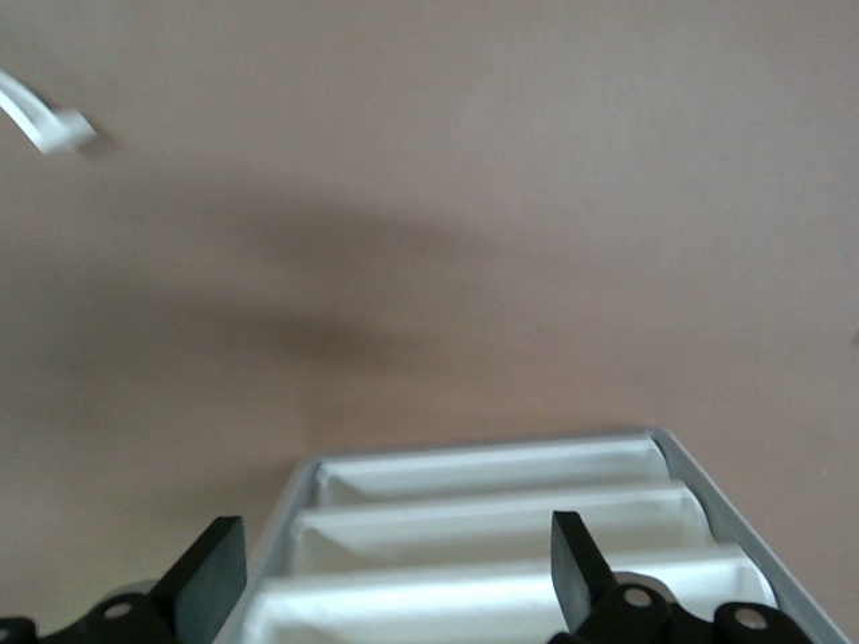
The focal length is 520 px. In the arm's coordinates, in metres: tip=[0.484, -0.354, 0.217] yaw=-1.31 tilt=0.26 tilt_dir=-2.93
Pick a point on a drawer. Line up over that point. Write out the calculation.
Drawer: at (512, 607)
Spot straight below the gripper: (422, 309)
Error right in the image ≈ 0.046 m
Error up in the image ≈ -0.106 m
Image right, in the arm's axes = (cos(yaw), sin(yaw)) = (cos(-1.31), sin(-1.31)) = (0.258, -0.966)
Image up, in the arm's axes = (-sin(yaw), cos(yaw)) = (0.966, 0.258)
Move = error right × image right + error up × image up = 0.046 × (0.258, -0.966) + (-0.106) × (0.966, 0.258) = (-0.091, -0.072) m
Target = tip + move = (0.484, -0.354) + (-0.091, -0.072) = (0.393, -0.426) m
Distance to move = √((-0.091)² + (-0.072)²) = 0.116 m
Lined up already (within 0.02 m)? 0.116 ≥ 0.02, so no
